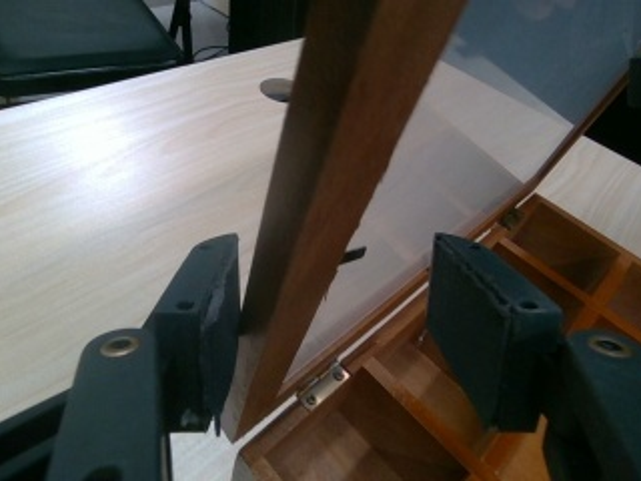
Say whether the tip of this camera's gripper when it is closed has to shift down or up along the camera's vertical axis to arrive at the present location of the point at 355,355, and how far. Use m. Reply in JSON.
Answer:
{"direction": "down", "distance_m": 0.043}

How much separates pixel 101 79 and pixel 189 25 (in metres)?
0.259

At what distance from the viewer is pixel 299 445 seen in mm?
206

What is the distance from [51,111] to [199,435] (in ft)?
0.955

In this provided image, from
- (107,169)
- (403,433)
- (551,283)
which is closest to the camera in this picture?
(403,433)

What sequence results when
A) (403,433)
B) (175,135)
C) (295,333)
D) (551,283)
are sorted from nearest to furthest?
(295,333) → (403,433) → (551,283) → (175,135)

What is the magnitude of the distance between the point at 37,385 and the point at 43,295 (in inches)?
2.10

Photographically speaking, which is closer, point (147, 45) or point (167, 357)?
point (167, 357)

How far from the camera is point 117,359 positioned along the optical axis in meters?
0.062

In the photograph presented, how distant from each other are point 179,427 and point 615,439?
6.3 cm

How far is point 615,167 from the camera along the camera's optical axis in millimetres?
470

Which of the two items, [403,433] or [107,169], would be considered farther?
[107,169]

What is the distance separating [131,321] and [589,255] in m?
0.287

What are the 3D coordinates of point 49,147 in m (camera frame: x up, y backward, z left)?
(0.070, -0.311, 0.203)

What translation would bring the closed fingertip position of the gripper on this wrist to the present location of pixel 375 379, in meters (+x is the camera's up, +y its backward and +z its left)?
(-0.051, -0.071, -0.021)

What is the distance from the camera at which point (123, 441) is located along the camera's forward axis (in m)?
0.049

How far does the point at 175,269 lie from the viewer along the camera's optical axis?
0.858 ft

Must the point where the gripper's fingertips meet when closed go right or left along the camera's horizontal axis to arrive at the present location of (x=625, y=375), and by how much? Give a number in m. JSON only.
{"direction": "right", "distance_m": 0.039}

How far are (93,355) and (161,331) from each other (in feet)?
0.035

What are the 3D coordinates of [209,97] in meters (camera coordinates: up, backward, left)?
(0.134, -0.402, 0.105)

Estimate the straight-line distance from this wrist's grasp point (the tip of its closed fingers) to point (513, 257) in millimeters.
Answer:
183

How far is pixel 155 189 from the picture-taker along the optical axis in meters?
0.304

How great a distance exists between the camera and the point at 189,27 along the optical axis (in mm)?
998

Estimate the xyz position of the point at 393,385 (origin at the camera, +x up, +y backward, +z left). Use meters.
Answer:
(-0.061, -0.184, -0.030)

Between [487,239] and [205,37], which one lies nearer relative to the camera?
[487,239]

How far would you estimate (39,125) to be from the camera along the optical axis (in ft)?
1.067

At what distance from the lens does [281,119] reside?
15.76 inches
